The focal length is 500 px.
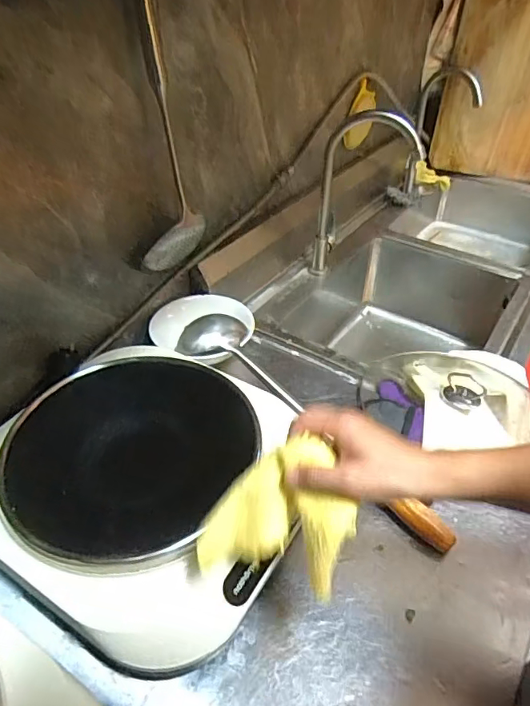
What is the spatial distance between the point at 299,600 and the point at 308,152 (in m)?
0.699

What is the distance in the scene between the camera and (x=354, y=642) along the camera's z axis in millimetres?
457

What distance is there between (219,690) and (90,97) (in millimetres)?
586

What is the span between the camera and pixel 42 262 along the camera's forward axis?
1.836ft

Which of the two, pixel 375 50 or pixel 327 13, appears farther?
pixel 375 50

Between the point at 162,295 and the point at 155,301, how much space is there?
13 mm

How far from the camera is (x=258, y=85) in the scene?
75.8 centimetres

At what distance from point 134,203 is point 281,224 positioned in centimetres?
34.3

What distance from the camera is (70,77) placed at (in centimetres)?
50.0

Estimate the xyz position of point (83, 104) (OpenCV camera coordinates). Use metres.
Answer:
(-0.191, -0.262, 0.525)

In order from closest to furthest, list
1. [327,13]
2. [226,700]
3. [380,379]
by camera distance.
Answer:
[226,700] < [380,379] < [327,13]

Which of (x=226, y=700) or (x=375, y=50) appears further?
(x=375, y=50)

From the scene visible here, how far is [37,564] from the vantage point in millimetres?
436

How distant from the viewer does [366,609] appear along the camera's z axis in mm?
477

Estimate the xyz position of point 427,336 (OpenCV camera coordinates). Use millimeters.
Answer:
(356, -37, 1112)

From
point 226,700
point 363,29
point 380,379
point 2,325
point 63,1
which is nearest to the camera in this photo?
point 226,700

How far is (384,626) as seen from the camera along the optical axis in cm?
46.8

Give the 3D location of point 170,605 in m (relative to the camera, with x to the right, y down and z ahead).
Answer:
(-0.081, 0.217, 0.428)

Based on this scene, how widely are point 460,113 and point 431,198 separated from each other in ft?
0.670

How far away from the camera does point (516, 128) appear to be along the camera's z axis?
1.258m

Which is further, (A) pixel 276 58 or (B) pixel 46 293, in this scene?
(A) pixel 276 58

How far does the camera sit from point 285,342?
79.7cm

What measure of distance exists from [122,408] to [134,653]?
0.862 feet
